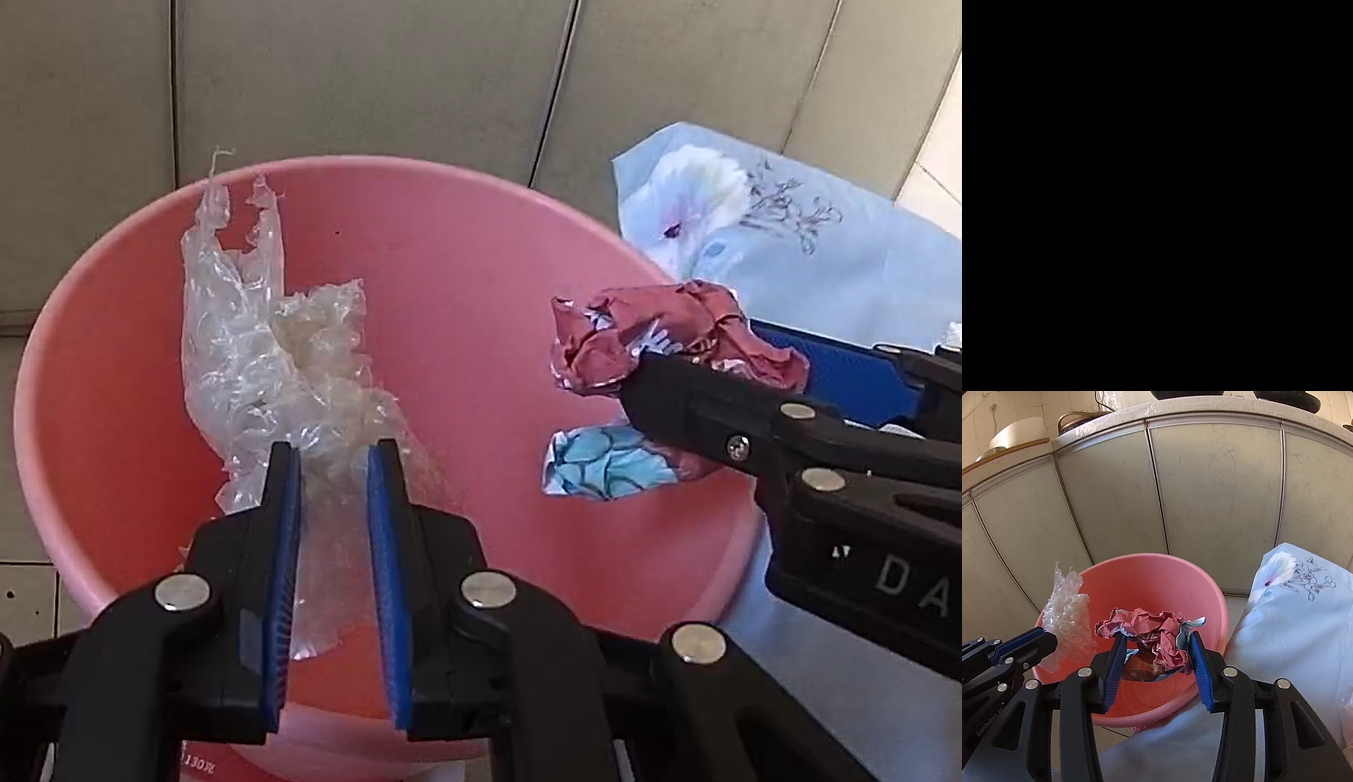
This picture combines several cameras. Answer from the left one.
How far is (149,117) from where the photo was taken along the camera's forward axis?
548 mm

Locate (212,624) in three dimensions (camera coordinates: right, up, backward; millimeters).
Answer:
(-31, -30, -76)

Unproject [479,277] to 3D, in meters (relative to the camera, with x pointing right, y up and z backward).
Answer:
(-0.001, 0.048, -0.291)

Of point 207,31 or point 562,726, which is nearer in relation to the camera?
point 562,726

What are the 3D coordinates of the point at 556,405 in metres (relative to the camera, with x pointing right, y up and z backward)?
(0.033, -0.007, -0.296)

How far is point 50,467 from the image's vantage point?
141 millimetres

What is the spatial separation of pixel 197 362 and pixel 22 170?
59.4 cm

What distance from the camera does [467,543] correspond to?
3.86 inches

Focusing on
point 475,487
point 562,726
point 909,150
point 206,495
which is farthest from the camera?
point 909,150

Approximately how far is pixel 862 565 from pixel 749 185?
276 mm

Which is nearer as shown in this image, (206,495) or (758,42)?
(206,495)

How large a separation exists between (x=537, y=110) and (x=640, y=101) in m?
0.132

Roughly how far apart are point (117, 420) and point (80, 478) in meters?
0.047

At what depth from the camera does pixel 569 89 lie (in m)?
0.682

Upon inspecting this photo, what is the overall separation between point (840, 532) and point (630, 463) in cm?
7.6

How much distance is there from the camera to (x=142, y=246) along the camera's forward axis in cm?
20.6

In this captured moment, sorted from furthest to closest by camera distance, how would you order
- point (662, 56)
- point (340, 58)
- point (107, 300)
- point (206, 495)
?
point (662, 56) > point (340, 58) > point (206, 495) > point (107, 300)

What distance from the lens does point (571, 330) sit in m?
0.154

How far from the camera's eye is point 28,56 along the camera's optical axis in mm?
453

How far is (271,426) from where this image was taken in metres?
0.127

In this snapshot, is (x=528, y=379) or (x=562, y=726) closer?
(x=562, y=726)

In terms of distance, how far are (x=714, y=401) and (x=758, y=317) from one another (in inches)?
5.78

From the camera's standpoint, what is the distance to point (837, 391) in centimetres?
16.1
